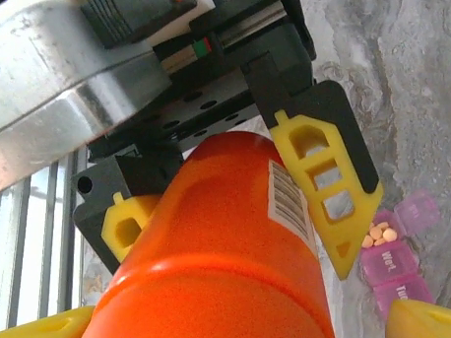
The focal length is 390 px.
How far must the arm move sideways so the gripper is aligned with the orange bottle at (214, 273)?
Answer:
left: 0.6cm
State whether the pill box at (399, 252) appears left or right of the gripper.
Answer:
right
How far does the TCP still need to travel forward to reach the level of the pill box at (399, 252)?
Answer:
18.5cm
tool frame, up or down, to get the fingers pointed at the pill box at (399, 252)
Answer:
down
